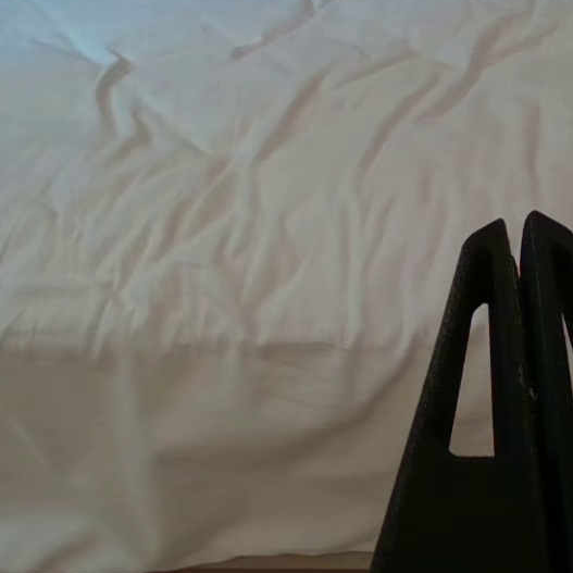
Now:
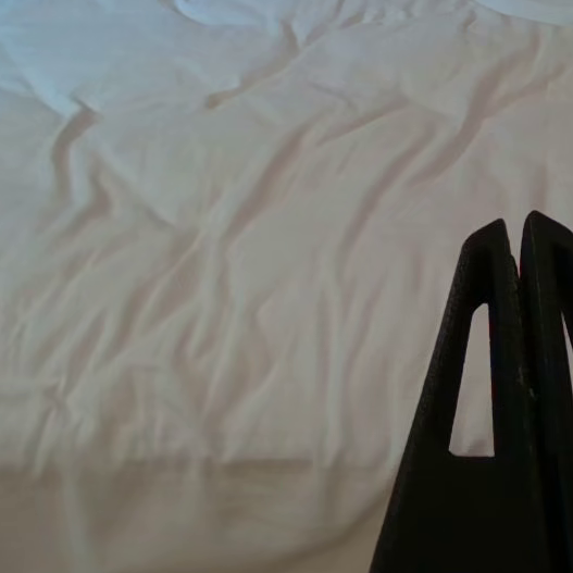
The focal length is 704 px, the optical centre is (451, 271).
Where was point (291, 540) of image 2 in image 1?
[316, 417]
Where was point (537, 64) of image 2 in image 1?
[533, 23]
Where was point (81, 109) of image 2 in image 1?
[117, 60]
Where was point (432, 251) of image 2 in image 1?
[439, 171]
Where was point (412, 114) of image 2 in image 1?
[420, 63]
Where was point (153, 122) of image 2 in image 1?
[185, 69]
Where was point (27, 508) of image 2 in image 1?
[84, 390]
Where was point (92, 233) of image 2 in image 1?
[137, 159]
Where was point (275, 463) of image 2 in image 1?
[303, 345]
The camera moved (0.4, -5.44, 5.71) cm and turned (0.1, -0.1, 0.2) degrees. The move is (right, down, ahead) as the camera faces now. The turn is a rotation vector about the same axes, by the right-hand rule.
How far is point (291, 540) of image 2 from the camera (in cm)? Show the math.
Match in image 1: (316, 417)
Lens distortion: small
Corrected for the turn = (316, 417) rotated by (-0.1, 0.1, -0.2) degrees = (318, 419)
Shift in y = 419 − 540 = -121 px
Pixels from centre = 419 − 271 = 148 px
Depth = (focal length × move down − pixels from centre × move ahead) ÷ shift = (704 × (-5.44) − 148 × 5.71) ÷ (-121) = (-3829.76 − 845.08) ÷ (-121) = -4674.84 ÷ (-121) = 38.6 cm
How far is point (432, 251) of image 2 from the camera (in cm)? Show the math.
Match in image 1: (439, 171)
Lens distortion: small
Corrected for the turn = (439, 171) rotated by (-0.1, 0.1, -0.2) degrees = (440, 172)
Shift in y = 172 − 251 = -79 px
Pixels from centre = 172 − 271 = -99 px
Depth = (focal length × move down − pixels from centre × move ahead) ÷ shift = (704 × (-5.44) − (-99) × 5.71) ÷ (-79) = (-3829.76 − (-565.29)) ÷ (-79) = -3264.47 ÷ (-79) = 41.3 cm
